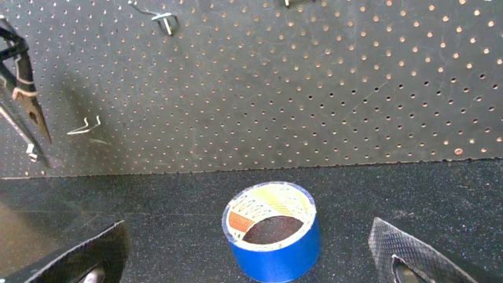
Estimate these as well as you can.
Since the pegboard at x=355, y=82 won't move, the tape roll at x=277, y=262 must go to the right in the image to meet it.
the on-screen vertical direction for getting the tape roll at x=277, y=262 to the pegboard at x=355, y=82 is up
